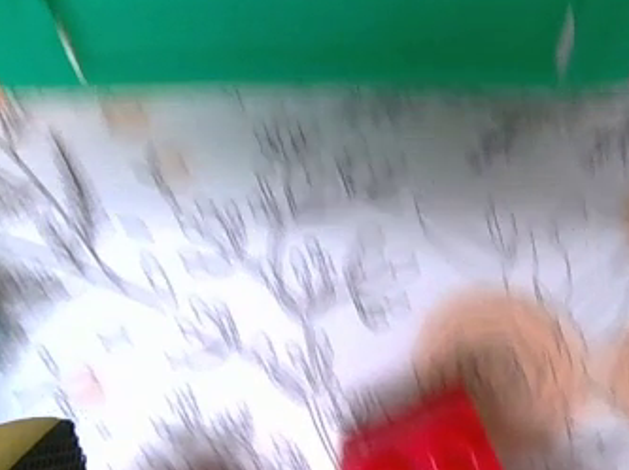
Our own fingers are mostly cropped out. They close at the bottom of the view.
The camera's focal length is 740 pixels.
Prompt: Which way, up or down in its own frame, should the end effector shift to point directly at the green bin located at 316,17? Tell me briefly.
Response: The gripper should go up.

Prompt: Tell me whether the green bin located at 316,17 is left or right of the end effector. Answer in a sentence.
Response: Measured against the claw, the green bin located at 316,17 lies left.

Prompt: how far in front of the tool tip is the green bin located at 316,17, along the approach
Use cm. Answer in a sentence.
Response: The forward offset of the green bin located at 316,17 from the gripper's fingertips along the tool axis is 6.2 centimeters.

